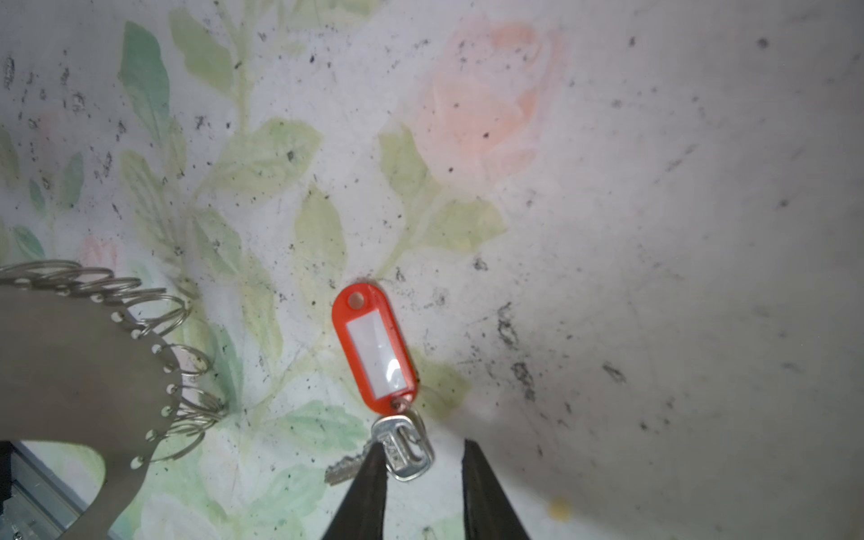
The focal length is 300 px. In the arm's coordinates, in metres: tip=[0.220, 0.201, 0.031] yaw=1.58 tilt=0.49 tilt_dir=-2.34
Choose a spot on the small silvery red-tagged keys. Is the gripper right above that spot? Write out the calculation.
Small silvery red-tagged keys: at (405, 452)
Spot straight below the gripper: (438, 423)
Gap right in the image ≈ -0.014 m
Gap up in the image ≈ -0.014 m
Image right, in the arm's axes = (cos(yaw), sin(yaw)) = (cos(1.58), sin(1.58)) = (-0.009, 1.000)
Image up, in the arm's axes = (-sin(yaw), cos(yaw)) = (-1.000, -0.009)
Move = gap right × image right + gap up × image up = -0.014 × (-0.009, 1.000) + (-0.014) × (-1.000, -0.009) = (0.014, -0.014) m
Goal = tip + move = (0.220, 0.201) + (0.014, -0.014) = (0.234, 0.187) m
Distance to move = √(0.014² + (-0.014)²) = 0.01980 m
Lined up (within 0.02 m)? 0.01980 < 0.02, so yes
